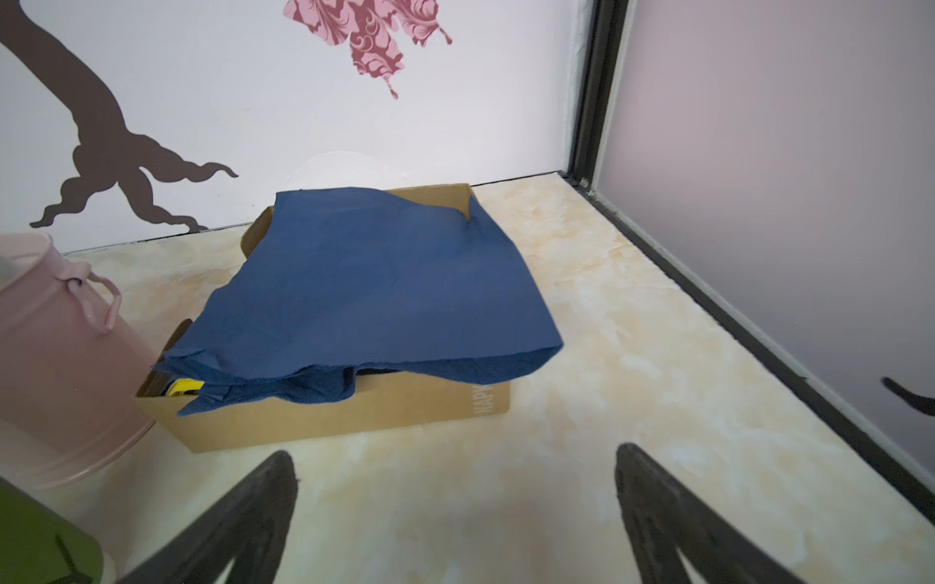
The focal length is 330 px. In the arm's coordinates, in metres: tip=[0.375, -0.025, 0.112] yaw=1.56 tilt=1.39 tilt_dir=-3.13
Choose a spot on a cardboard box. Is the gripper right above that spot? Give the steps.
Cardboard box: pixel (394, 400)
Going straight down, the gripper lands at: (475, 577)
Error right in the image ≈ -0.043 m
Error up in the image ≈ 0.068 m
Image right, in the arm's axes = (cos(yaw), sin(yaw)) = (cos(1.56), sin(1.56)) = (0.011, 1.000)
Image up, in the arm's axes = (-sin(yaw), cos(yaw)) = (-1.000, 0.011)
Move = error right * image right + error up * image up = -0.043 * (0.011, 1.000) + 0.068 * (-1.000, 0.011) = (-0.068, -0.042) m
Target = tip + move = (0.375, -0.025) + (-0.068, -0.042) = (0.307, -0.067) m
Length of the move = sqrt((-0.068)^2 + (-0.042)^2) = 0.080 m
Lined up (within 0.02 m)? 0.080 >= 0.02, so no
